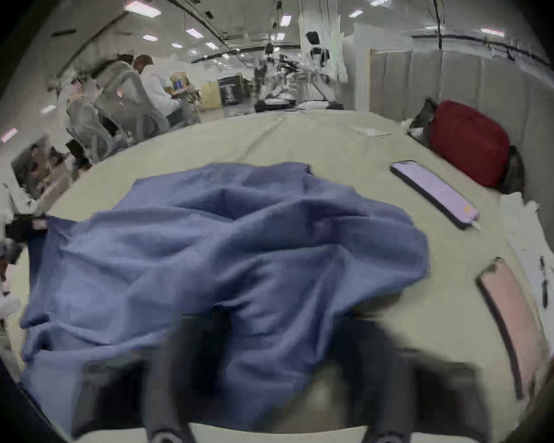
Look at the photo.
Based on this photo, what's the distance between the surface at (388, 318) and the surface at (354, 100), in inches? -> 125.1 in
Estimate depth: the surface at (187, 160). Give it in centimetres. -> 32.4 cm
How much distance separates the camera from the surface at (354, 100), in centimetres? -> 227.3 cm
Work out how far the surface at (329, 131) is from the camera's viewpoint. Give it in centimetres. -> 38.3 cm
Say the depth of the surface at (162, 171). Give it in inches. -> 12.0 in
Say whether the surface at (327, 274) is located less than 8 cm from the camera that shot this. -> no
